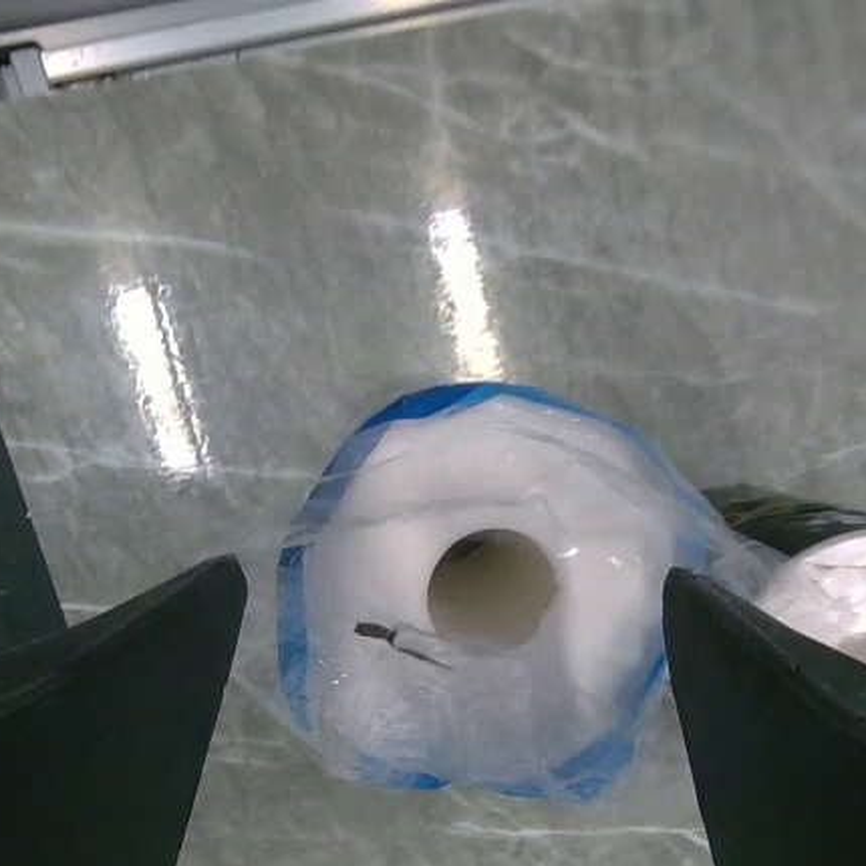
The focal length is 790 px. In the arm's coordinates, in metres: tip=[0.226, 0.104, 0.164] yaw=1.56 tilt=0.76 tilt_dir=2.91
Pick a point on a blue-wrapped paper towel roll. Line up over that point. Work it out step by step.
Blue-wrapped paper towel roll: pixel (486, 542)
Going straight down, the gripper lands at: (417, 530)
Gap right in the picture ≈ 0.020 m
Gap up in the picture ≈ -0.006 m
Picture right, in the arm's axes = (cos(yaw), sin(yaw)) = (cos(1.56), sin(1.56)) = (0.011, 1.000)
Picture up, in the arm's axes = (-sin(yaw), cos(yaw)) = (-1.000, 0.011)
Move = gap right · picture right + gap up · picture up = 0.020 · (0.011, 1.000) + (-0.006) · (-1.000, 0.011) = (0.006, 0.020) m
Goal = tip + move = (0.226, 0.104) + (0.006, 0.020) = (0.232, 0.124) m
Distance to move = √(0.006² + 0.020²) = 0.021 m
Lined up already (within 0.02 m)? 0.021 ≥ 0.02, so no
